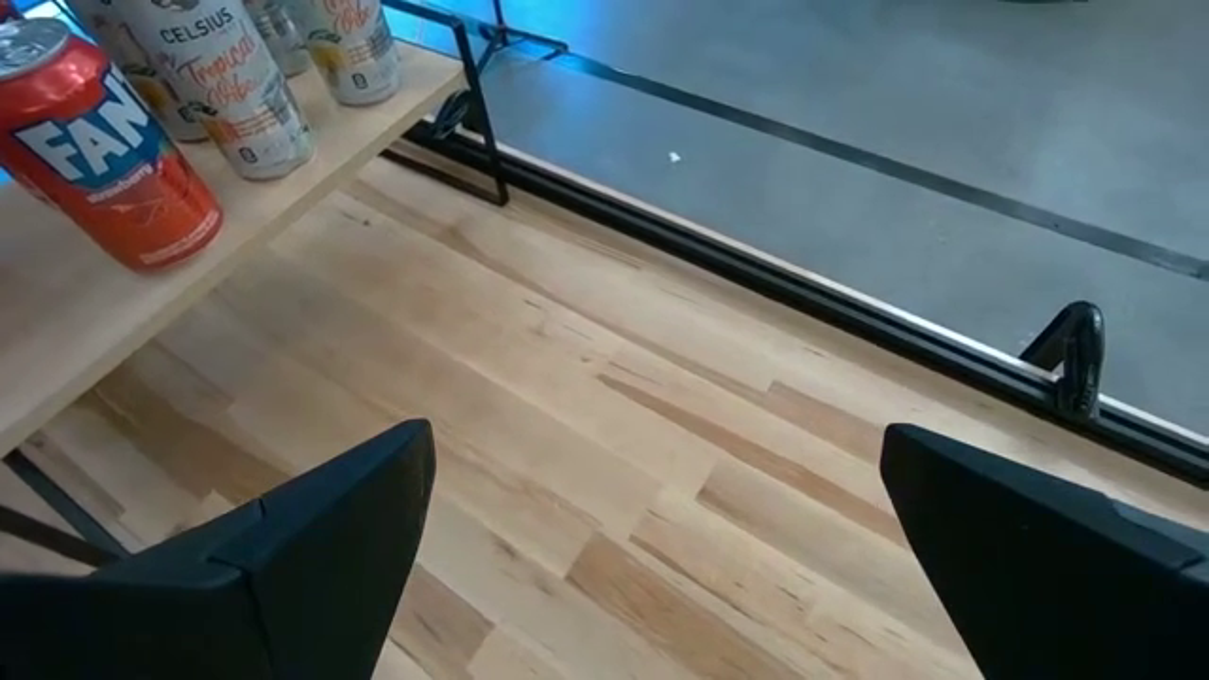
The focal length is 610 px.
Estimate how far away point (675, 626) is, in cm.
37.1
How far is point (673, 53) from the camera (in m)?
2.272
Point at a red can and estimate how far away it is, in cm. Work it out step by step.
Pixel: (89, 153)
Edge pixels: (41, 197), (138, 100)
Apparent span = sqrt((138 - 41)^2 + (197 - 100)^2) = 137 px
Physical span: about 6.9 cm
Depth = focal length * physical span / apparent span = 610 * 6.9 / 137 = 30.7 cm
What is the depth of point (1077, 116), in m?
1.945
